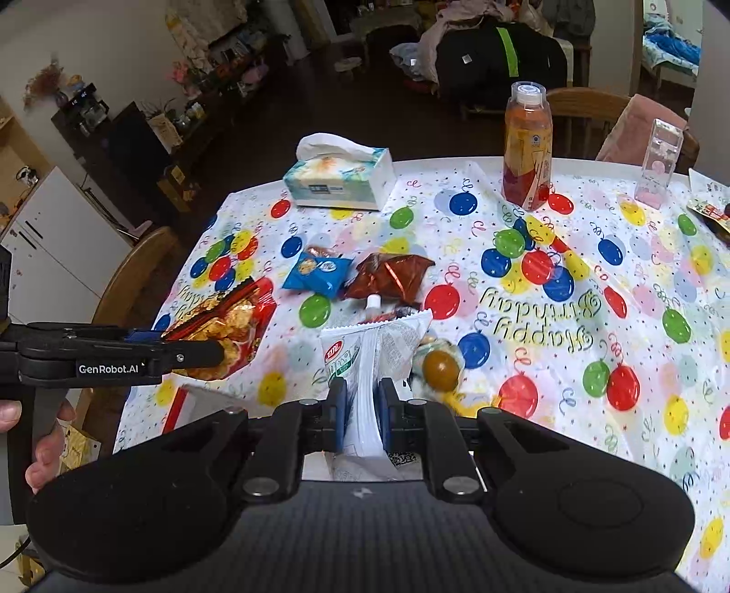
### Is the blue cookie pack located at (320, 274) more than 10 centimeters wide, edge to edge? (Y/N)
N

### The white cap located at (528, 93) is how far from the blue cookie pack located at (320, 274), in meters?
0.354 meters

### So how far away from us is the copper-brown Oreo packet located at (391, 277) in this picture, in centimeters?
39.0 centimeters

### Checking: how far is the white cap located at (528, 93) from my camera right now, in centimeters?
31.4 centimeters

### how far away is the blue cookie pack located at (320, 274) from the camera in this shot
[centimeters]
44.3 centimeters

